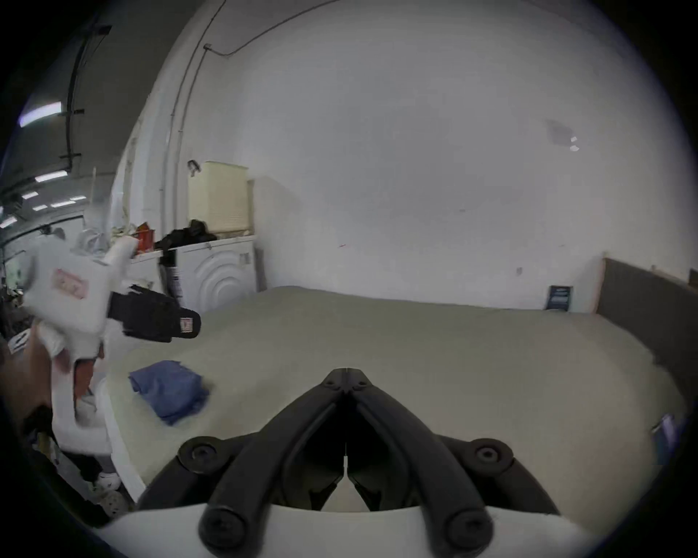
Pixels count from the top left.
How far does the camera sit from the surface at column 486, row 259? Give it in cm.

About 87.5 cm.

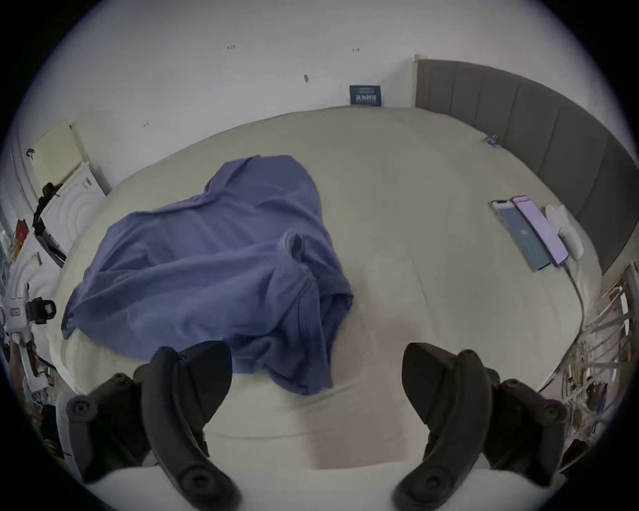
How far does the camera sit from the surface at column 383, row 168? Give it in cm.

About 29.9 cm.

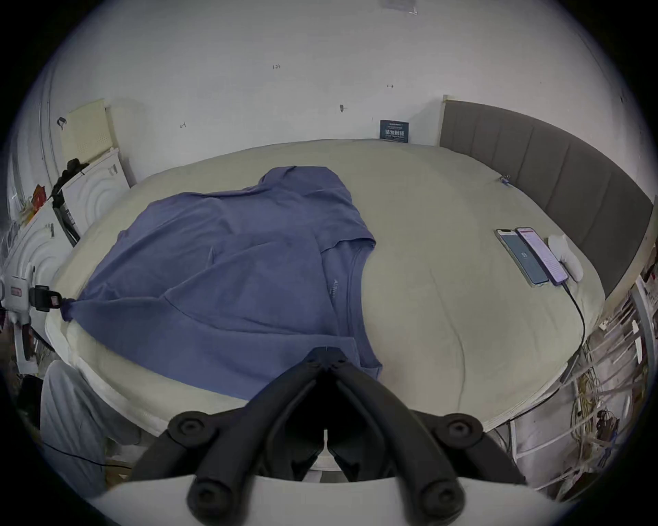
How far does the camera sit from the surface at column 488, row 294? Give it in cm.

About 20.5 cm.

